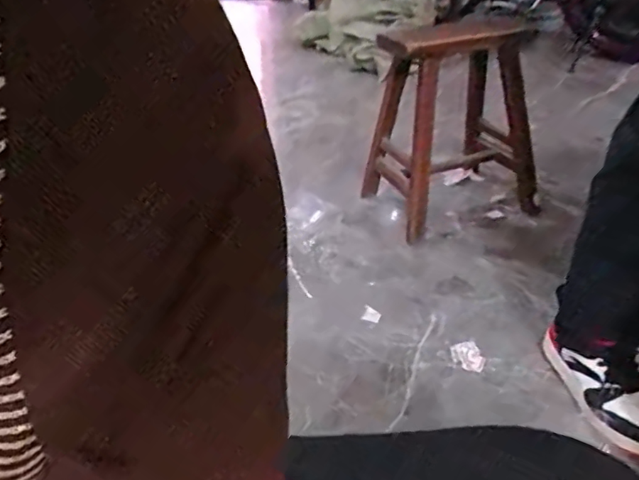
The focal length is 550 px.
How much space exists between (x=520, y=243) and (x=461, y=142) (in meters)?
0.470

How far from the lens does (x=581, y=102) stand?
2368mm

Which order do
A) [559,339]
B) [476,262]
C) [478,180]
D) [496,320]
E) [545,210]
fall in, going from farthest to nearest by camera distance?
[478,180]
[545,210]
[476,262]
[496,320]
[559,339]

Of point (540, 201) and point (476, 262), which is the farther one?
point (540, 201)

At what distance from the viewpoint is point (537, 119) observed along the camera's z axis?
2.360m

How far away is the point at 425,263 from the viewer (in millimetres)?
1324

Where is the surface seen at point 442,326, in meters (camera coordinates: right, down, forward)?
(0.245, 0.173, 1.084)

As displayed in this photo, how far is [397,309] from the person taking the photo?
3.762ft

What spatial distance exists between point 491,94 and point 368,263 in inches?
22.21

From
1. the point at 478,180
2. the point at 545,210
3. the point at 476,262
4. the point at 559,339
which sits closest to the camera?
the point at 559,339

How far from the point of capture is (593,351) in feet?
2.887

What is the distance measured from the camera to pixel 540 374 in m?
0.936

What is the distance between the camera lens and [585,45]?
2237 millimetres

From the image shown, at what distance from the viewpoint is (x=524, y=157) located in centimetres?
150.2

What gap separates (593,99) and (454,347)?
66.63 inches

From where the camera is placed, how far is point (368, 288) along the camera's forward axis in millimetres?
1219

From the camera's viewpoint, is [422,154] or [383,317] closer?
[383,317]

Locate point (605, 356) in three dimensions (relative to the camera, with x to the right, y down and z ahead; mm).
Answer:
(454, 184, 868)

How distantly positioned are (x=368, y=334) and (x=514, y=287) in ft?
1.169

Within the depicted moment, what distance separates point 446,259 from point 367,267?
0.196 m

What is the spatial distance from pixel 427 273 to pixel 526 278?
0.220 m

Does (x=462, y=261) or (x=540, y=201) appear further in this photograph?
(x=540, y=201)

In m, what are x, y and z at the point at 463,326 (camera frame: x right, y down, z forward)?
(0.282, 0.169, 1.064)
